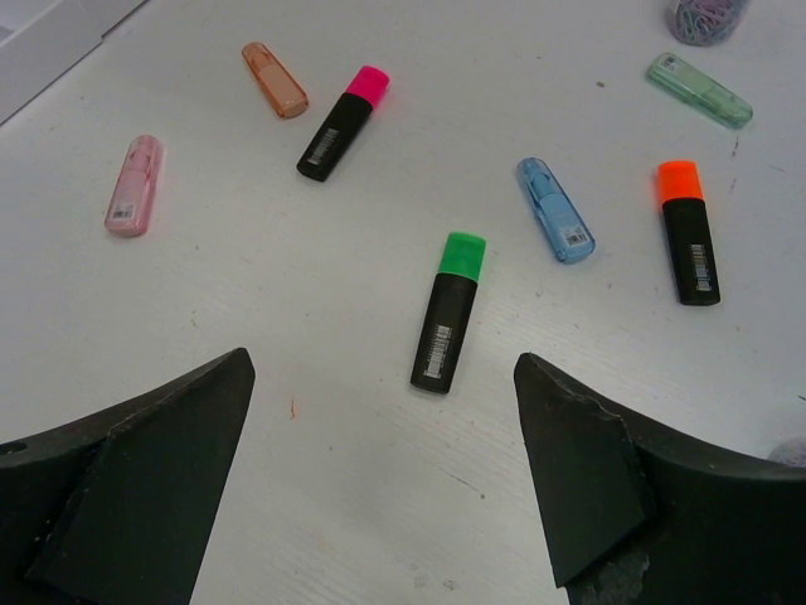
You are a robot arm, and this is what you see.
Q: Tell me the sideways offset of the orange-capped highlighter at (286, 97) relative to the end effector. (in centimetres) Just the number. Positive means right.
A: -8.6
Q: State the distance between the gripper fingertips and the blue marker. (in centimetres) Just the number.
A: 21.6
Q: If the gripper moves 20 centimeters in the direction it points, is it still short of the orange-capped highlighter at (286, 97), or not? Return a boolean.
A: True
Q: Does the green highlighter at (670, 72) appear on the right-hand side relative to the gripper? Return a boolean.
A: True
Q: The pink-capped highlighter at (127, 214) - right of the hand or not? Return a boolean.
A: False
